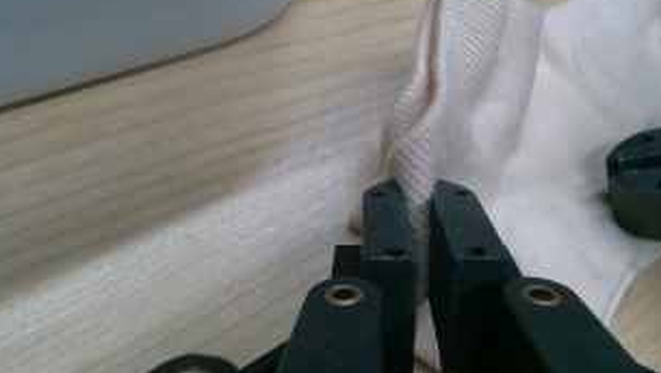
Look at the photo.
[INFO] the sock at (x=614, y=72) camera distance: 6.1 inches
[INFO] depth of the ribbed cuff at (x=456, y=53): 3.7 inches
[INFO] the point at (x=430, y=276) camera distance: 3.6 inches
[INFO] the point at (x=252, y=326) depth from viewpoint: 4.1 inches
